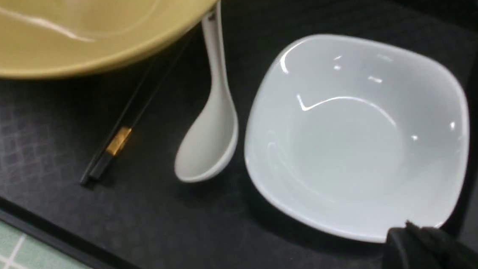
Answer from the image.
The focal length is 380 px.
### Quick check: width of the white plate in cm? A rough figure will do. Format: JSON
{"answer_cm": 13}

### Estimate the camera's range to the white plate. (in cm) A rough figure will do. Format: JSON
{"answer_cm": 26}

